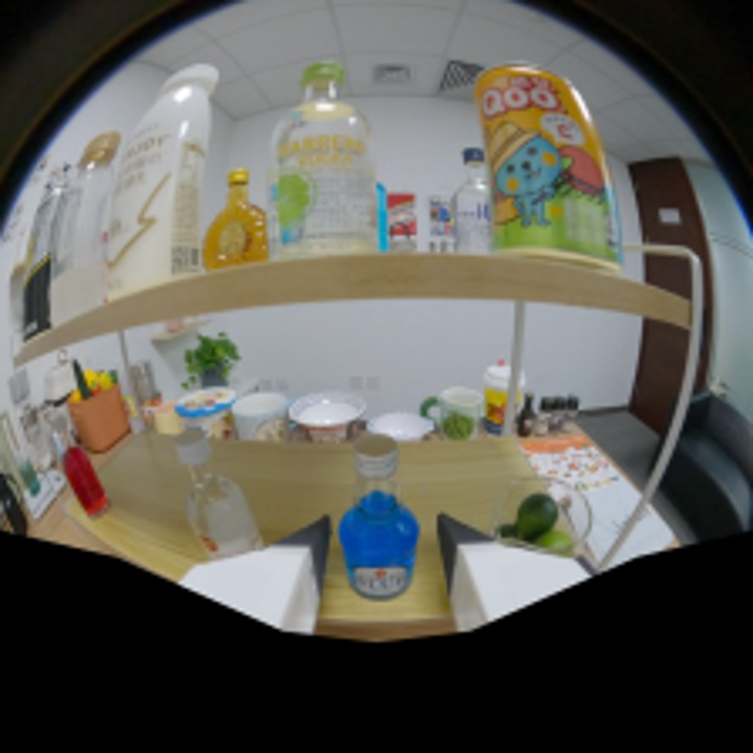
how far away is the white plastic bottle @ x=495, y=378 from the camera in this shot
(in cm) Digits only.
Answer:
55.0
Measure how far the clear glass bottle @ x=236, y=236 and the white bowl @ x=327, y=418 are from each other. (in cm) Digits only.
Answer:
40.8
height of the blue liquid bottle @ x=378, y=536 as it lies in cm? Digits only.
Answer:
9.9
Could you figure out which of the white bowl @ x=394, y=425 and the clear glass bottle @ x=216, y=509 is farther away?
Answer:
white bowl
